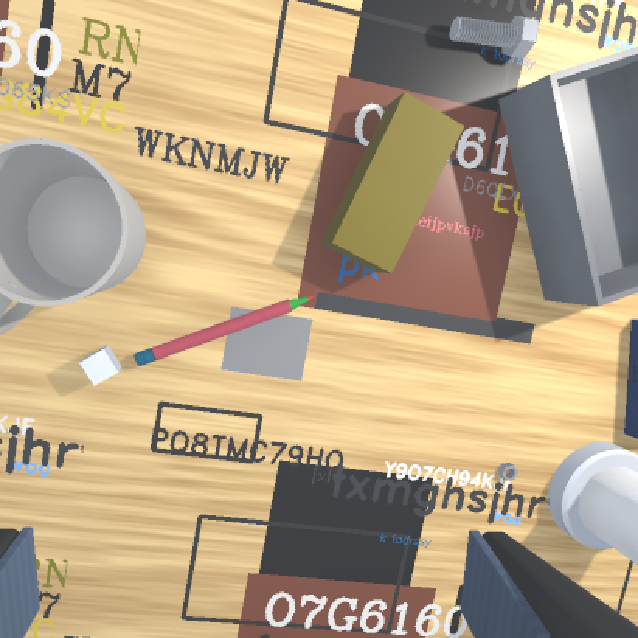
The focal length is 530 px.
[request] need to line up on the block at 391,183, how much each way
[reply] 0.096 m to the right / 0.085 m up.
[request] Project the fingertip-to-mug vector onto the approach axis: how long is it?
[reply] 0.291 m.
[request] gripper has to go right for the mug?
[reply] Nope.
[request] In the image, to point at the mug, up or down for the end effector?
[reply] Up.
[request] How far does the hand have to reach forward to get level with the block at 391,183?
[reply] 0.292 m.
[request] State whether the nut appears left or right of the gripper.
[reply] Right.
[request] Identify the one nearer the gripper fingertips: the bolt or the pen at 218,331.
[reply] The pen.
